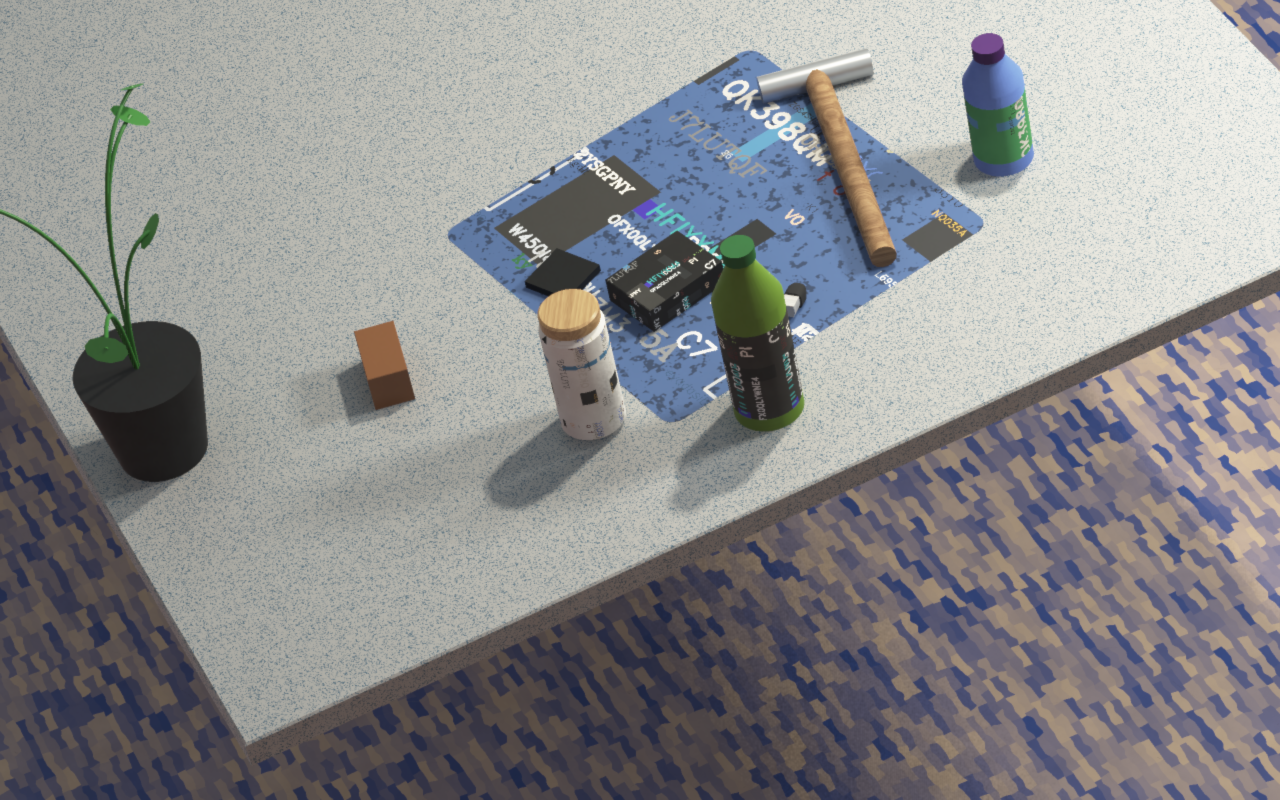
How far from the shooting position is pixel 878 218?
4.45 m

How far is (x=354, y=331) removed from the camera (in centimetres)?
443.4

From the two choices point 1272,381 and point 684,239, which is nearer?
point 684,239

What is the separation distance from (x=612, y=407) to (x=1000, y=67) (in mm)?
489

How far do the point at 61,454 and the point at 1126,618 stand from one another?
4.223ft

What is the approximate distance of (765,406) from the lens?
4286 mm

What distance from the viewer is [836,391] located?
4.33m

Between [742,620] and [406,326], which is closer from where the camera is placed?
[406,326]

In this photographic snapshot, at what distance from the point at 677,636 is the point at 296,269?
83.7cm

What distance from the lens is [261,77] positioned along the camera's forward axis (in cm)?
478.6

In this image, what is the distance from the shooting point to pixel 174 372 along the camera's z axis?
4.33 metres

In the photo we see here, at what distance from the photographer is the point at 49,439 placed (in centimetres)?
560.8

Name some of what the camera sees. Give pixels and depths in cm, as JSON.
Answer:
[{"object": "block", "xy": [384, 365], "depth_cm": 439.4}, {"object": "tile", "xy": [562, 273], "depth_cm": 449.1}]

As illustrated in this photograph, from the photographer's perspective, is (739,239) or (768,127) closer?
(739,239)

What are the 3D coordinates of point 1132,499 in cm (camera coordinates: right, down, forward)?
(53.8, 10.9, 525.4)

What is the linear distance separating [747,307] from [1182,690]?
3.393ft

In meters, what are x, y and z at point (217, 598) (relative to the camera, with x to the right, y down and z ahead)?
(-0.375, 0.176, 4.269)

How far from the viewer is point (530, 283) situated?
448.8 cm
